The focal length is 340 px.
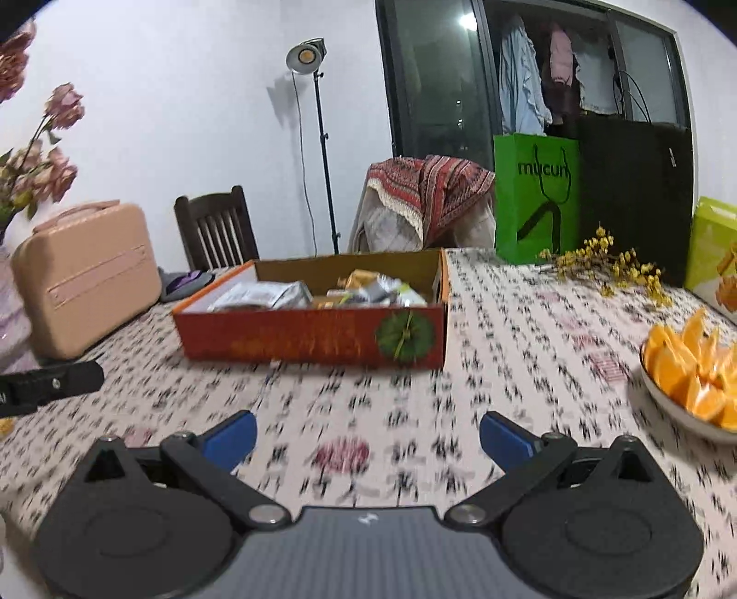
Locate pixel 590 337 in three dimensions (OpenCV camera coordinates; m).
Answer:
(0.271, 0.006, 0.359)

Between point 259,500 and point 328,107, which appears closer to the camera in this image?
point 259,500

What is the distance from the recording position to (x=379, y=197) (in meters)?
1.238

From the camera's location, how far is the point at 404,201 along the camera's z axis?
1.198 m

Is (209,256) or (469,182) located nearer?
(209,256)

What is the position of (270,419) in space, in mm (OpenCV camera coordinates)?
(-89, 77, 292)

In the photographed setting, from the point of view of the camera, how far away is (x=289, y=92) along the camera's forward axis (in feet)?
5.316

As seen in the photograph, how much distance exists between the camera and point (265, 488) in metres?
0.220

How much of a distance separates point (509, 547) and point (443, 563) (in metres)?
0.011

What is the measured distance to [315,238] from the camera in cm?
193.4

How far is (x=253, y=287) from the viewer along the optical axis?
41.7 centimetres

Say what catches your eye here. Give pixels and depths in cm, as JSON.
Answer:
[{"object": "table", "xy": [530, 323], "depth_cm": 40.7}]

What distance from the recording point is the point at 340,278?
55.2cm

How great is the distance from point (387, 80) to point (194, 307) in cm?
195.0

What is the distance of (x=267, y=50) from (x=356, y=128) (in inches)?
28.29

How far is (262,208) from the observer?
1.506 meters

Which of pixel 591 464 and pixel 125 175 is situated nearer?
pixel 591 464

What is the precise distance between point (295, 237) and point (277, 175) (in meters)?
0.388
